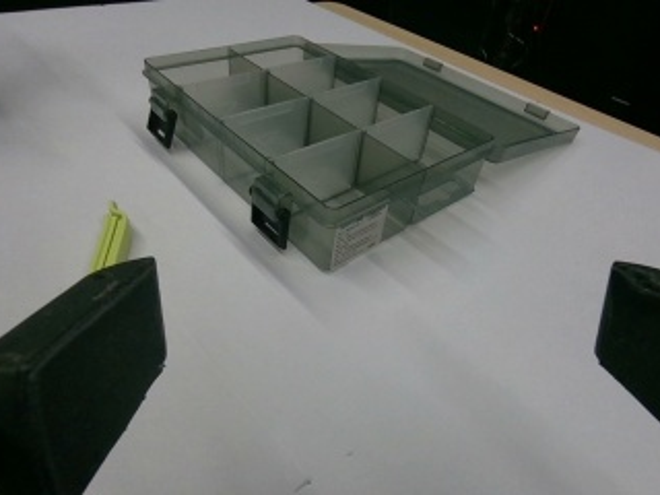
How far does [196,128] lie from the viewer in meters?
0.27

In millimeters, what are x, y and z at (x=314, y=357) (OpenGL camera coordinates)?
(-6, -46, -189)

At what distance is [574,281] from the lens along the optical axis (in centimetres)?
23.7

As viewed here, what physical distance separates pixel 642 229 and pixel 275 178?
23.3cm

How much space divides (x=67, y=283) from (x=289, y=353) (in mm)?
108

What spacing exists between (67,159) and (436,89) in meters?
0.30

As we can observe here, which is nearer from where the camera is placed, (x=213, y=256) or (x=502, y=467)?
(x=502, y=467)

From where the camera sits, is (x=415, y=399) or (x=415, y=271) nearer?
(x=415, y=399)

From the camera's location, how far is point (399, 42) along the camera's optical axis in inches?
19.91

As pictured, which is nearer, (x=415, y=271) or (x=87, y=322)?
(x=87, y=322)

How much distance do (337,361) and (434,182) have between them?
0.11 meters

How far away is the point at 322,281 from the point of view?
221 millimetres

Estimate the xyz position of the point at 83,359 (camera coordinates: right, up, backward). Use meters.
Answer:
(-0.034, -0.016, -0.063)

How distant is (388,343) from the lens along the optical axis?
198 mm

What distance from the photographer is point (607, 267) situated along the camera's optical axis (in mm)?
248

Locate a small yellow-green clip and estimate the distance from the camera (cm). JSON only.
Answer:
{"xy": [112, 238], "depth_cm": 21.5}

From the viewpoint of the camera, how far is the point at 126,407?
2.89 inches

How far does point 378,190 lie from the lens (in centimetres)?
20.8
